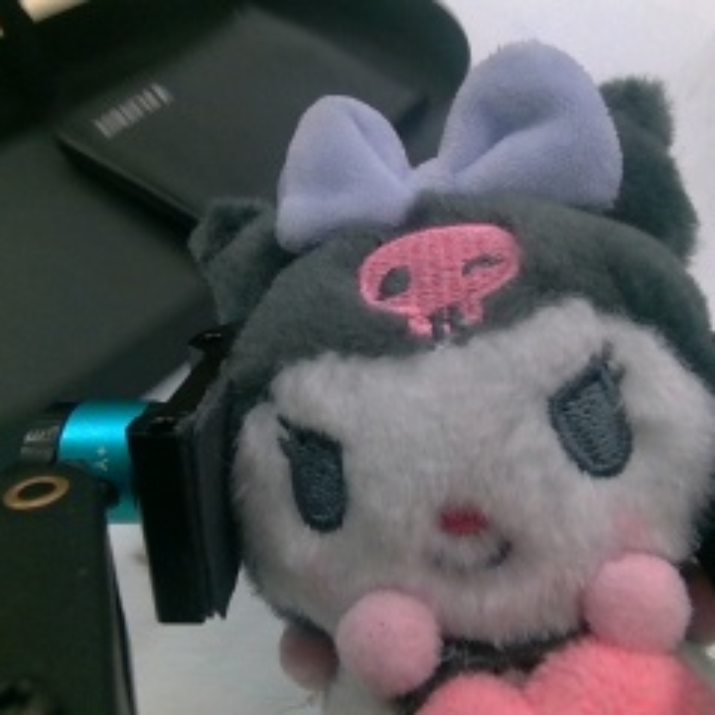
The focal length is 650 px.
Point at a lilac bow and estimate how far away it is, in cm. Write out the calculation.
Location: (528, 141)
Endpoints: (286, 165), (607, 120)
Size in pixels = √((607 - 286)² + (165 - 120)²) = 324 px
Physical size ≈ 4.5 cm
Depth = focal length × physical size / size in pixels = 650 × 4.5 / 324 = 9.0 cm
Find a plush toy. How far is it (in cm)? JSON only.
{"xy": [472, 364], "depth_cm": 7.4}
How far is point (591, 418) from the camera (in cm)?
7.3
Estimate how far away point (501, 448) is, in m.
0.072
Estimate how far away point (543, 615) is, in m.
0.071
